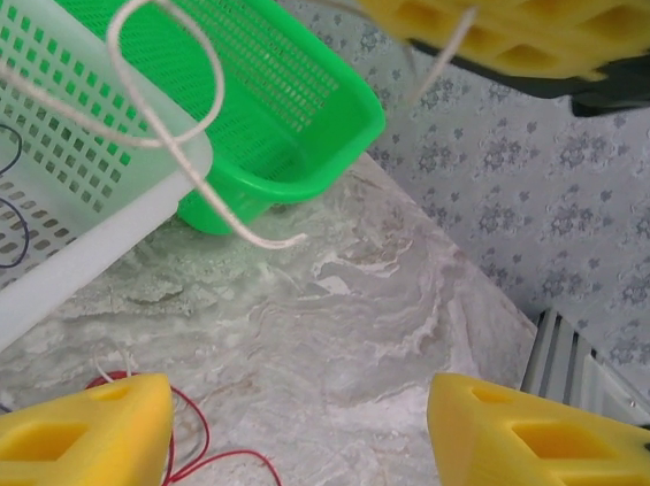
To align with the gripper, the white basket near (89, 197) must be shifted in the image frame to the right.
From the camera's view, relative to the green basket near (301, 116), the white basket near (89, 197) is on the left.
toward the green basket near (301, 116), the camera-relative depth direction for the white basket near (89, 197): farther
Vertical direction in the photo, the white basket near (89, 197) to the green basket near (301, 116): up.
